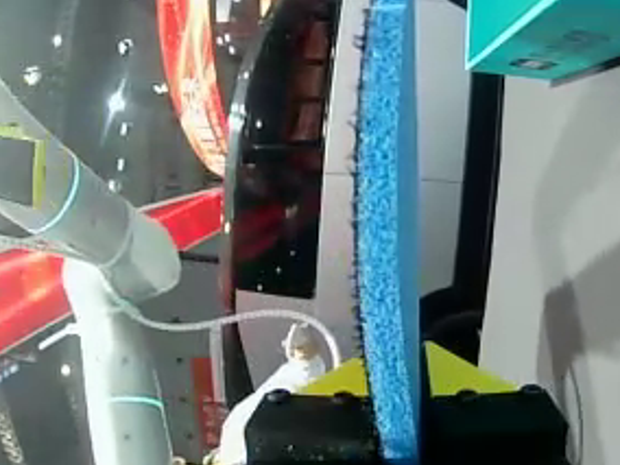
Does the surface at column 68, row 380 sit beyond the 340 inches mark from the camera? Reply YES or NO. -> NO
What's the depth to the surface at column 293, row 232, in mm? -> 2742
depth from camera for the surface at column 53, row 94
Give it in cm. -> 488.4
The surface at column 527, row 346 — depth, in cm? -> 68.0
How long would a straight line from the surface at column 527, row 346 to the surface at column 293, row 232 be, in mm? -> 2118
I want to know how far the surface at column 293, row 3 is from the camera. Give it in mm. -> 2427
